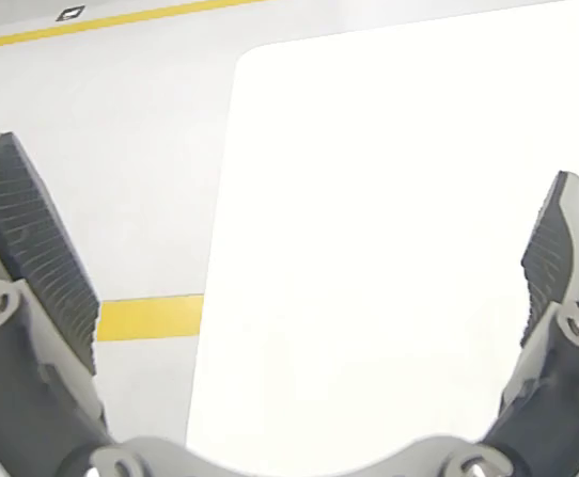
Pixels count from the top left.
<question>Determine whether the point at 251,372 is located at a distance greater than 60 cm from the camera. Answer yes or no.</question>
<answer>No.</answer>
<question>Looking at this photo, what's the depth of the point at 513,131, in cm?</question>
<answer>37.3</answer>
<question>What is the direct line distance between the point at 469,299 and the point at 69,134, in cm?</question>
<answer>164.1</answer>
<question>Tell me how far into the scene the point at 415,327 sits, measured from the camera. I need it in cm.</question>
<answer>30.5</answer>
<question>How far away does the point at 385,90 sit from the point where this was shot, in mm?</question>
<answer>427</answer>
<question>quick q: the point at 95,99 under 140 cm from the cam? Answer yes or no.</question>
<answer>No.</answer>
